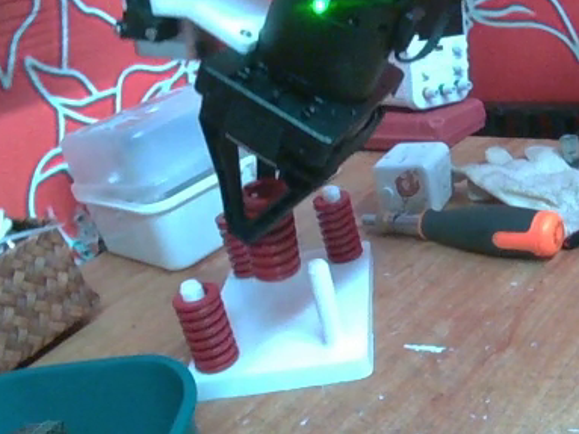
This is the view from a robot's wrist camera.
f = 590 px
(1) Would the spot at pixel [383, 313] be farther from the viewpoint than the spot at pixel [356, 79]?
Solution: Yes.
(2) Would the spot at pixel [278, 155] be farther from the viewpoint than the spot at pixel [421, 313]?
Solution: No.
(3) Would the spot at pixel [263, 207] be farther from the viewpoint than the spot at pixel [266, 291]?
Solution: No.
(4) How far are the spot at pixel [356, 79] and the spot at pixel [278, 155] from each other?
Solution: 4.5 centimetres.
